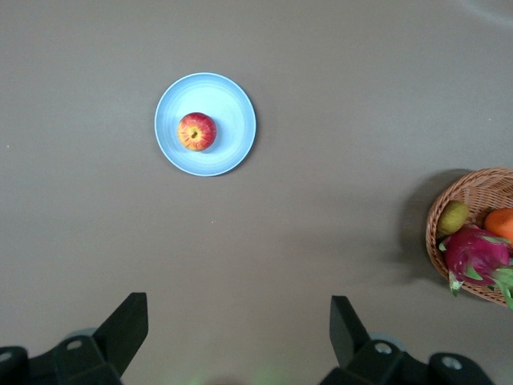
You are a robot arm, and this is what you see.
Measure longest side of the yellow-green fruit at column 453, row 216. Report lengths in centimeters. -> Roughly 6.9 cm.
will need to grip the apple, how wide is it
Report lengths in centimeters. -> roughly 7.0 cm
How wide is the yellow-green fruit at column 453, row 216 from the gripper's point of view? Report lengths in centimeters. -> It measures about 4.8 cm.
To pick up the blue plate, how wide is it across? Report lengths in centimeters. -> 19.7 cm wide.
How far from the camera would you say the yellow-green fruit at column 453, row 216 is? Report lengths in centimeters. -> Maybe 58.6 cm.
